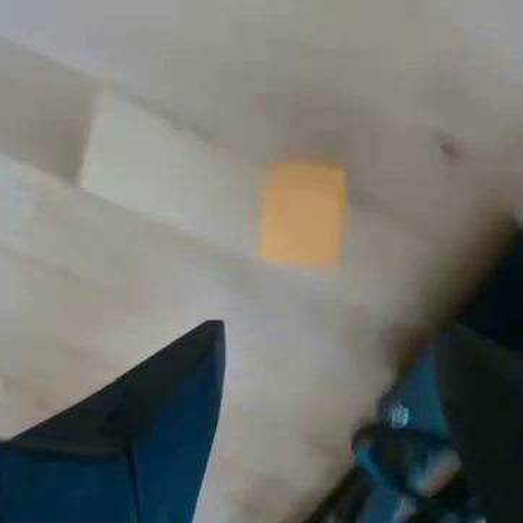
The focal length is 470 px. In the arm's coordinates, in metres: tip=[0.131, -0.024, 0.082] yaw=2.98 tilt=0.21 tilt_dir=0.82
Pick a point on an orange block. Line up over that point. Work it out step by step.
Orange block: at (301, 214)
Spot straight below the gripper: (339, 212)
Error right in the picture ≈ -0.014 m
Error up in the picture ≈ -0.002 m
Picture right, in the arm's axes = (cos(yaw), sin(yaw)) = (cos(2.98), sin(2.98)) = (-0.987, 0.161)
Picture up, in the arm's axes = (-sin(yaw), cos(yaw)) = (-0.161, -0.987)
Move = error right × picture right + error up × picture up = -0.014 × (-0.987, 0.161) + (-0.002) × (-0.161, -0.987) = (0.014, 0.000) m
Target = tip + move = (0.131, -0.024) + (0.014, 0.000) = (0.145, -0.024) m
Length of the move = √(0.014² + 0.000²) = 0.014 m
Lined up before the move (within 0.02 m)? 0.014 < 0.02, so yes
